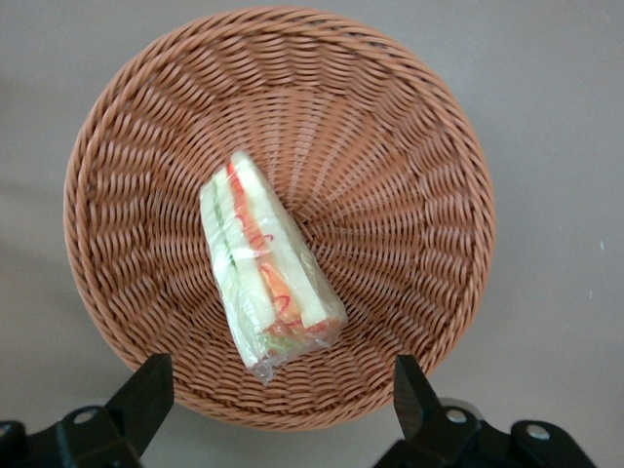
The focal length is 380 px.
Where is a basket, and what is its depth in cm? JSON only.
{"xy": [420, 146], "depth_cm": 26.8}
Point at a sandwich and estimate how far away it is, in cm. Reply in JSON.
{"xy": [266, 274], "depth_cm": 20.5}
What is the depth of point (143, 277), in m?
0.301
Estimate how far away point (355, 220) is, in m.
0.291
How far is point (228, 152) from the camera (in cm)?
28.4
